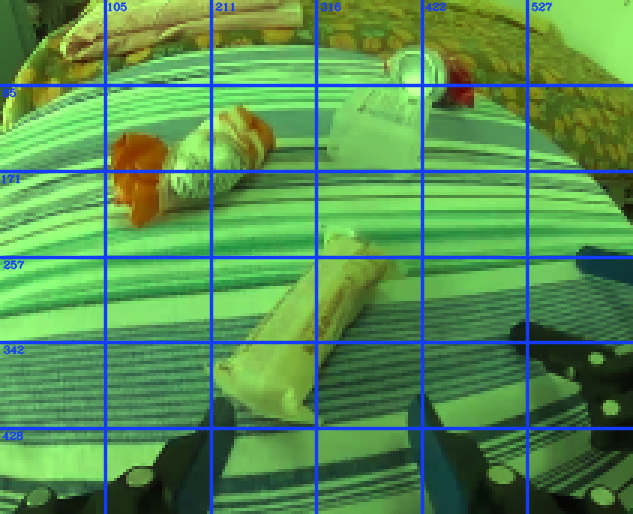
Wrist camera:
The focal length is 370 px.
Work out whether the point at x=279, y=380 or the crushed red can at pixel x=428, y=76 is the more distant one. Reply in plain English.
The crushed red can at pixel x=428, y=76 is the farther one.
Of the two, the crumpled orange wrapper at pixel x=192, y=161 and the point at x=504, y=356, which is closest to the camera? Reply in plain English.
The point at x=504, y=356 is nearer.
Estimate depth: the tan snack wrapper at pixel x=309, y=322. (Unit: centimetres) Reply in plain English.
About 12.7 centimeters from the camera.
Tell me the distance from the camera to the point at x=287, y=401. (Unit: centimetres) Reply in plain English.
The point at x=287, y=401 sits about 10.9 centimeters away.
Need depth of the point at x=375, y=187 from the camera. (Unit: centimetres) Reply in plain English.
22.7 centimeters, roughly.
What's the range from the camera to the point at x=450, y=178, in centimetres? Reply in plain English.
About 24.7 centimeters from the camera.
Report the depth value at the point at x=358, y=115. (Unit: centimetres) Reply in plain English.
I'd estimate 22.7 centimeters.
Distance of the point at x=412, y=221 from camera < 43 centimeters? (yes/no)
Yes
